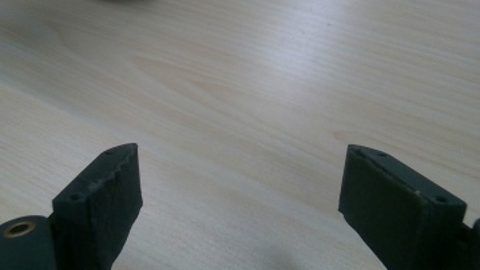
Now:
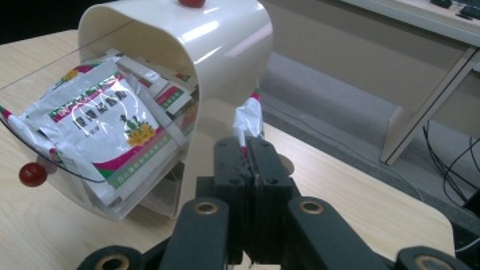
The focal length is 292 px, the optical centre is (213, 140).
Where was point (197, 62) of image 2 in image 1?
out of view
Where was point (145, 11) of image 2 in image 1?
out of view
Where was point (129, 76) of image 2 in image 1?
out of view
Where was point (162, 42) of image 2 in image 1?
out of view
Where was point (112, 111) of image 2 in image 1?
out of view
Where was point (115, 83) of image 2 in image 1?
out of view
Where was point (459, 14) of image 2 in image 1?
out of view
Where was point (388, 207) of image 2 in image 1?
out of view
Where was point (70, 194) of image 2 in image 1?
out of view
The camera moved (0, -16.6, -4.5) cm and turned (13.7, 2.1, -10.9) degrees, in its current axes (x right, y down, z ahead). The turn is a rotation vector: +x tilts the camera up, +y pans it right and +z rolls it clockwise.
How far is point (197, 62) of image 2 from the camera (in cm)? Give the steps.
Same point in image 1: out of view, so can't triangulate
Depth by eye ≈ 20.3 cm
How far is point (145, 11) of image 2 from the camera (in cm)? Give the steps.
Same point in image 1: out of view, so can't triangulate
Depth by eye ≈ 21.8 cm
